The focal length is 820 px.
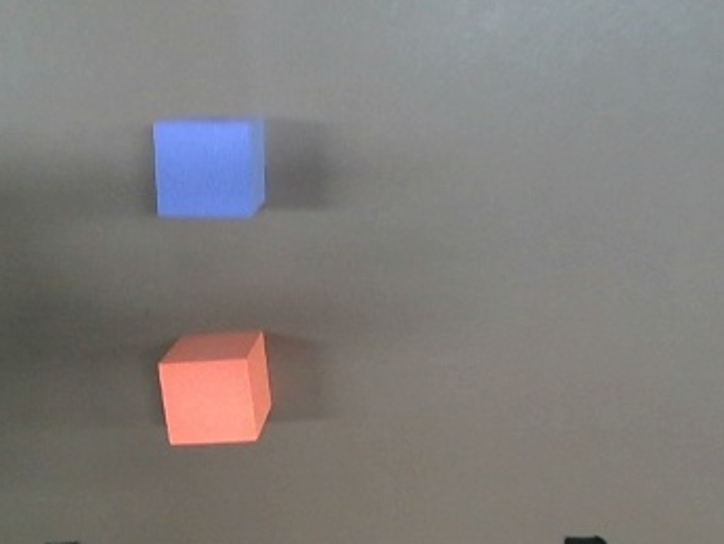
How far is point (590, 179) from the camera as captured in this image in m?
0.562

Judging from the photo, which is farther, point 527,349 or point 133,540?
point 133,540

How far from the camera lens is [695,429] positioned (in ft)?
1.981

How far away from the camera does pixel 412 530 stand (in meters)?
0.643

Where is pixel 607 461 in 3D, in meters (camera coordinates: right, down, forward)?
(0.187, 0.144, 0.616)

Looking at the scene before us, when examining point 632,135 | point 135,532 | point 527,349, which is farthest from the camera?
point 135,532

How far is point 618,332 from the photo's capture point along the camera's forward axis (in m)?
0.589

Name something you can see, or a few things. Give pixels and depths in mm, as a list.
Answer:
- orange block (213,385): 553 mm

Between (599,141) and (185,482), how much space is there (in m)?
0.405

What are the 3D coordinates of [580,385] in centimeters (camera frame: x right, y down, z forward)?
(16.2, 8.4, 60.2)

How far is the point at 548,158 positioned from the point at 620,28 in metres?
0.098

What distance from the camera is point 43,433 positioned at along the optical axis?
64.1 cm

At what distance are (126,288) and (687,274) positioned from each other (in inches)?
16.05

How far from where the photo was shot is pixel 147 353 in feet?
2.029

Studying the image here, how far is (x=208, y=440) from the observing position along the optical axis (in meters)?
0.564

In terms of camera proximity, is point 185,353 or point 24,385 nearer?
point 185,353

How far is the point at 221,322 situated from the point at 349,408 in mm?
116

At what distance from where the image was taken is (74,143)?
580 mm
